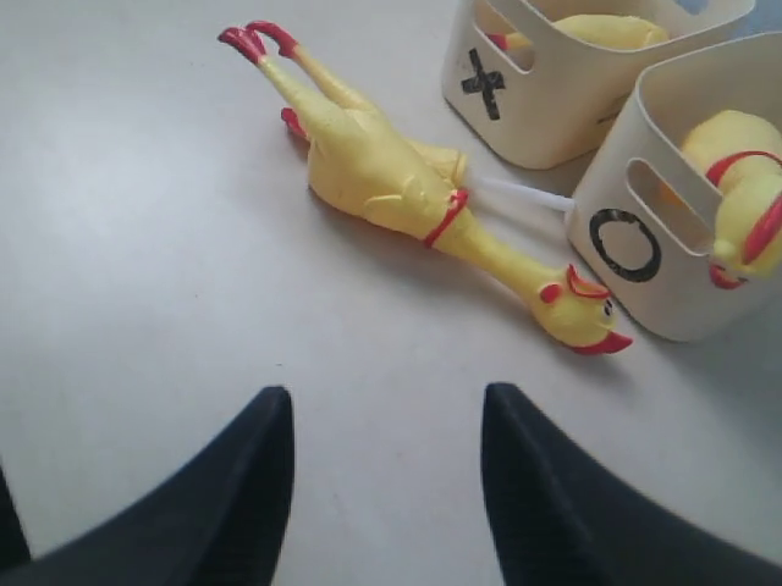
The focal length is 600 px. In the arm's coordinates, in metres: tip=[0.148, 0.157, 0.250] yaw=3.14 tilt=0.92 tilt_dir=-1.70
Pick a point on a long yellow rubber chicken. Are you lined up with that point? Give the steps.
Long yellow rubber chicken: at (389, 180)
Spot straight below the gripper: (298, 568)
Offset right in the image ≈ 0.040 m
Offset up in the image ≈ 0.247 m
Image right, in the arm's axes = (cos(yaw), sin(yaw)) = (cos(3.14), sin(3.14)) = (-1.000, 0.002)
Image up, in the arm's axes = (-sin(yaw), cos(yaw)) = (-0.002, -1.000)
Move = offset right · image right + offset up · image up = 0.040 · (-1.000, 0.002) + 0.247 · (-0.002, -1.000) = (-0.040, -0.247) m
New position = tip + move = (0.148, 0.157) + (-0.040, -0.247) = (0.108, -0.090) m
Distance to move = √((-0.040)² + (-0.247)²) = 0.250 m
Lined up (within 0.02 m)? 0.250 ≥ 0.02, so no
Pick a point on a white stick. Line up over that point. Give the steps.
White stick: at (535, 195)
Spot straight below the gripper: (298, 568)
Offset right in the image ≈ 0.172 m
Offset up in the image ≈ 0.282 m
Image right, in the arm's axes = (cos(yaw), sin(yaw)) = (cos(3.14), sin(3.14)) = (-1.000, 0.002)
Image up, in the arm's axes = (-sin(yaw), cos(yaw)) = (-0.002, -1.000)
Move = offset right · image right + offset up · image up = 0.172 · (-1.000, 0.002) + 0.282 · (-0.002, -1.000) = (-0.173, -0.282) m
New position = tip + move = (0.148, 0.157) + (-0.173, -0.282) = (-0.025, -0.125) m
Distance to move = √((-0.173)² + (-0.282)²) = 0.331 m
Lined up before the move (within 0.02 m)? 0.331 ≥ 0.02, so no
